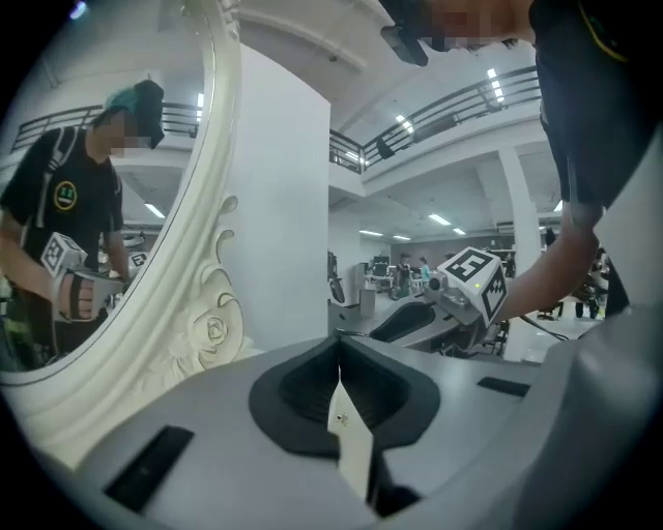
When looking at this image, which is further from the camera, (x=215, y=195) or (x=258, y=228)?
(x=258, y=228)

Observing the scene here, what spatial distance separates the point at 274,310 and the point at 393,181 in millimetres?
2830

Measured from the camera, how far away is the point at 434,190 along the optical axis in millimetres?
2665

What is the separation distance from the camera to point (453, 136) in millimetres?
1462

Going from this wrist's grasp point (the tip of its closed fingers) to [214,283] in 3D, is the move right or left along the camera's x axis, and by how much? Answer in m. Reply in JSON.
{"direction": "left", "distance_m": 0.195}

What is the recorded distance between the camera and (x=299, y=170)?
0.569 m

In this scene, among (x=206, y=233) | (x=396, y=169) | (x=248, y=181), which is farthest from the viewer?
(x=396, y=169)

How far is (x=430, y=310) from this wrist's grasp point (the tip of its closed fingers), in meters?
0.157

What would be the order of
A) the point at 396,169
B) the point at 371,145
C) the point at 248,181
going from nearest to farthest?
the point at 248,181 → the point at 396,169 → the point at 371,145

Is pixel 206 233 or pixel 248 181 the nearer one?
pixel 206 233

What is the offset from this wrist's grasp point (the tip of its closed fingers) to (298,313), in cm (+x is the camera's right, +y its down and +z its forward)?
(-14.3, 14.1, 47.1)

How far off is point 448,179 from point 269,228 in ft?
9.932

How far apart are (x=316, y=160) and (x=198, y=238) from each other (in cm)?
63.4

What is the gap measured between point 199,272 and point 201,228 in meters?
0.063

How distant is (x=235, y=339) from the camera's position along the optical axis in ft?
0.787

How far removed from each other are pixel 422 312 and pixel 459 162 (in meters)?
2.540

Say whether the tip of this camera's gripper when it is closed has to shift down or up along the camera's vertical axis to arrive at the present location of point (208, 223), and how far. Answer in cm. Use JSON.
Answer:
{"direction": "up", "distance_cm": 11.3}

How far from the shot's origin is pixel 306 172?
591 mm

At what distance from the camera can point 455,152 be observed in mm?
1546

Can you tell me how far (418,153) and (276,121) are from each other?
2.389 m

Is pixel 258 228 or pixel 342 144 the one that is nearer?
pixel 258 228

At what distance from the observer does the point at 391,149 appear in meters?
2.583

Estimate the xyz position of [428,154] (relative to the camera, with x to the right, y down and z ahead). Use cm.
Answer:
(142.6, -164.2, 187.1)

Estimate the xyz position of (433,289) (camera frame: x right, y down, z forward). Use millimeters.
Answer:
(145, 38, 203)

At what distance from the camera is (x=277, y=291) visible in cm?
52.5

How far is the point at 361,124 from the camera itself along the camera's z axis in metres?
2.841

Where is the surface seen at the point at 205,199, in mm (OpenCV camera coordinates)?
(-187, -93, 181)
